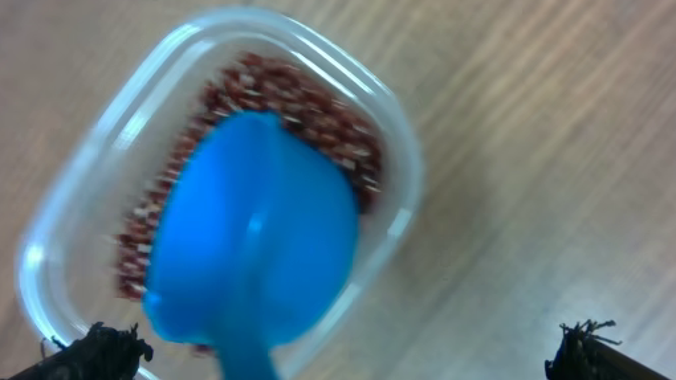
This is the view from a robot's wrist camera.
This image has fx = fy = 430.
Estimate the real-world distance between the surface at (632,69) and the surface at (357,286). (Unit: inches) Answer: Best guess: 7.4 in.
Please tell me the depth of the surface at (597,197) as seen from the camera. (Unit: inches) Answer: 9.0 in from the camera.
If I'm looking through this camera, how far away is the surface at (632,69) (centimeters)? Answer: Estimated at 22.3 cm.
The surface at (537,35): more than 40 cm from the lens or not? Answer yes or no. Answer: no
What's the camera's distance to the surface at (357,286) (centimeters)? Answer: I'd say 17.3 cm.
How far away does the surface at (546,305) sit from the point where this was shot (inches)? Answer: Roughly 9.2 in.
